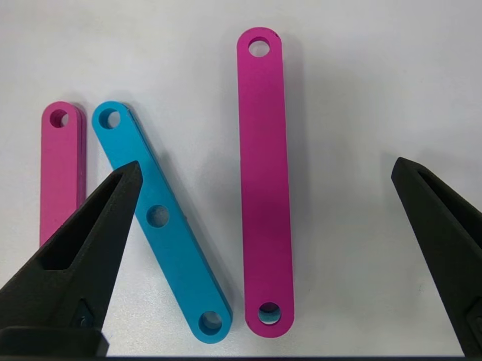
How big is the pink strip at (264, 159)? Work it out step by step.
Physical size ≈ 13.2 cm
Endpoints: (260, 27), (270, 337)
Apparent size = sqrt((270 - 260)^2 + (337 - 27)^2) = 310 px
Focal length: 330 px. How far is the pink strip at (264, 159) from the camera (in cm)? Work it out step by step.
Depth = focal length * physical size / apparent size = 330 * 13.2 / 310 = 14.1 cm
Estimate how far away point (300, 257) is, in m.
0.14
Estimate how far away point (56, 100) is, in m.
0.16
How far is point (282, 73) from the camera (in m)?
0.15
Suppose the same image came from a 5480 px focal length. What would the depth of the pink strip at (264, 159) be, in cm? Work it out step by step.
Depth = focal length * physical size / apparent size = 5480 * 13.2 / 310 = 233.3 cm
